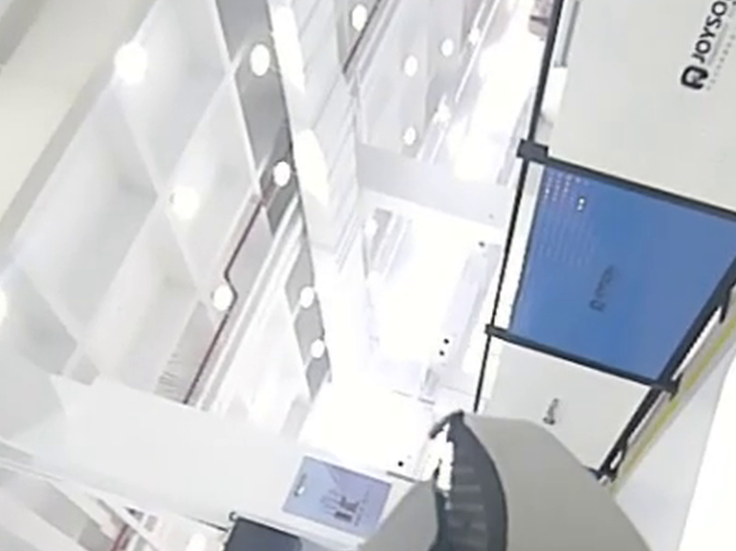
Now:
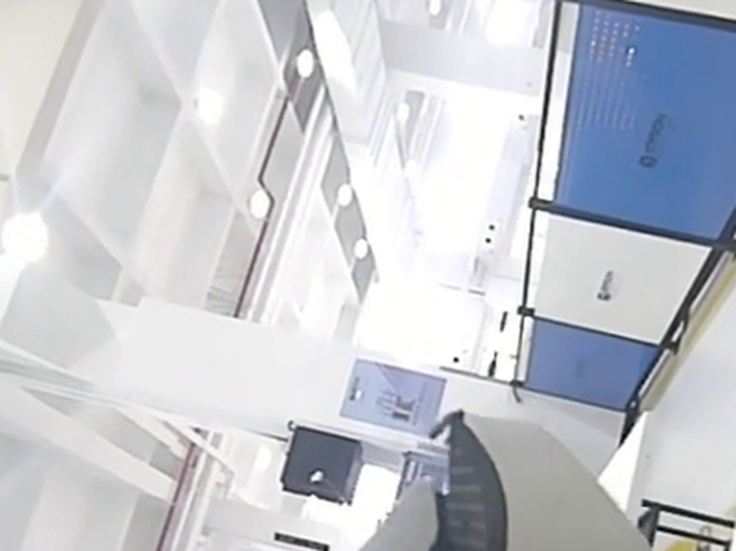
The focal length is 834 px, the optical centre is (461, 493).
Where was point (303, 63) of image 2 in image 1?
[279, 173]
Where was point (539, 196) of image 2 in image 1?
[495, 323]
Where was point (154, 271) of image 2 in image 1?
[109, 352]
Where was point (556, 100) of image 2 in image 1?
[518, 238]
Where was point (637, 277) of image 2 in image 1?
[581, 406]
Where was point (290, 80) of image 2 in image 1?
[265, 187]
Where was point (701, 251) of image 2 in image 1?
[641, 389]
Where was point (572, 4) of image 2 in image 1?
[538, 164]
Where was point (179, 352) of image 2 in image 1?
[125, 434]
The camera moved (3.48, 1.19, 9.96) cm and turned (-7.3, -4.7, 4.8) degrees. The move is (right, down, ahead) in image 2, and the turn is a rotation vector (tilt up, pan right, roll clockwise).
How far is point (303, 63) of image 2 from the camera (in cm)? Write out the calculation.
Match in image 1: (279, 173)
Lens distortion: small
With the camera's turn undone = (279, 173) rotated by (7.3, 4.7, -4.8) degrees = (310, 65)
Disparity in x = 310 - 303 = 7 px, too small to triangulate
Estimated depth ≈ 800.6 cm
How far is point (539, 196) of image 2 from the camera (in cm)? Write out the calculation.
Match in image 1: (495, 323)
Lens distortion: small
With the camera's turn undone = (495, 323) rotated by (7.3, 4.7, -4.8) degrees = (547, 202)
Disparity in x = 547 - 539 = 8 px, too small to triangulate
Estimated depth ≈ 388.9 cm
